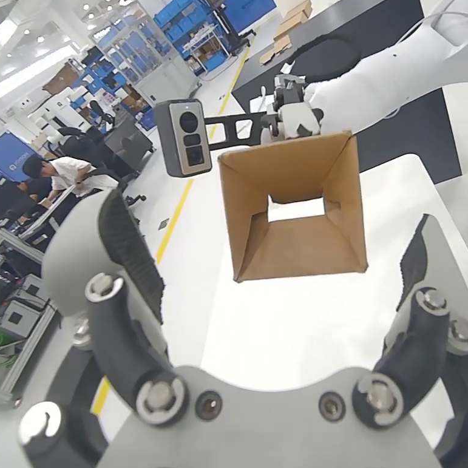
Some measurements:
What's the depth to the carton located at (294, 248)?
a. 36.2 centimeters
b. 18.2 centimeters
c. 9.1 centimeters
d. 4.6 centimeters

b

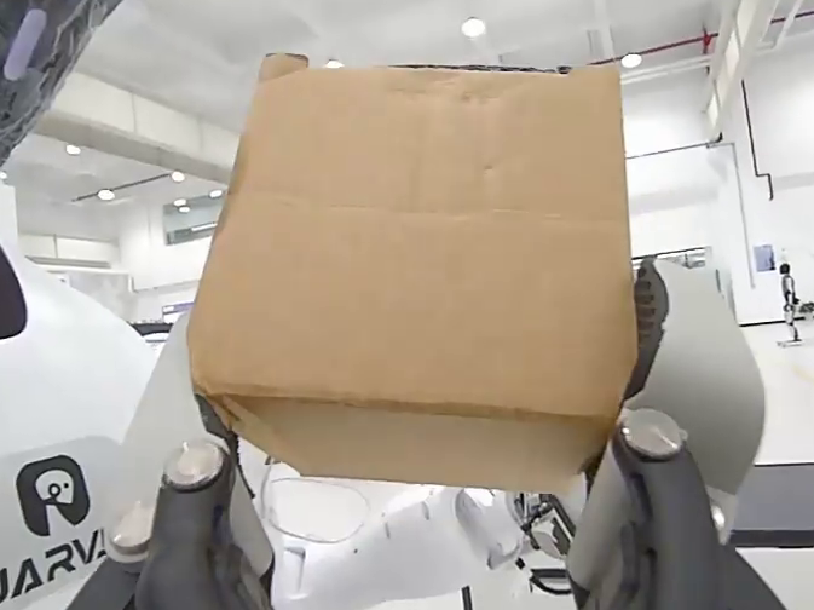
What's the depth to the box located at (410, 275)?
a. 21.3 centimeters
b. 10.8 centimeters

b

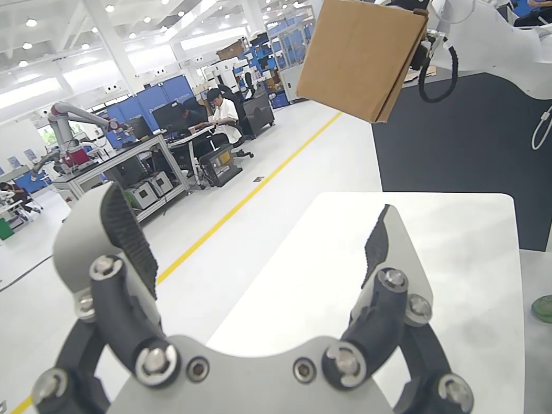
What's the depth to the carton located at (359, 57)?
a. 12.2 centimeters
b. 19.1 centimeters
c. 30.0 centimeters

b

